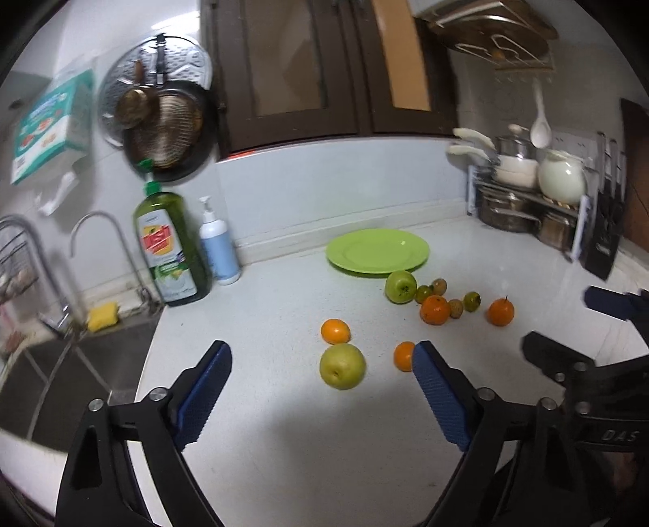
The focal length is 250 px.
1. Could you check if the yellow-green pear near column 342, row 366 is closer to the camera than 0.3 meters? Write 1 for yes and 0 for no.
1
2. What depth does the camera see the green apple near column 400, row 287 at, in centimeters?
I'd say 35.8 centimeters.
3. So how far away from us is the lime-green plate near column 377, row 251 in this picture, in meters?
Somewhere near 0.536 meters.
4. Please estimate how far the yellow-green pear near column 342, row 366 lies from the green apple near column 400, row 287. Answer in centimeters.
Estimated: 17.1 centimeters.
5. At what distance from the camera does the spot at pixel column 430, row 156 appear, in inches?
About 24.0 inches.
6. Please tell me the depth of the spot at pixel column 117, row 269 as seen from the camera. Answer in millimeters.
It's 480 millimeters away.
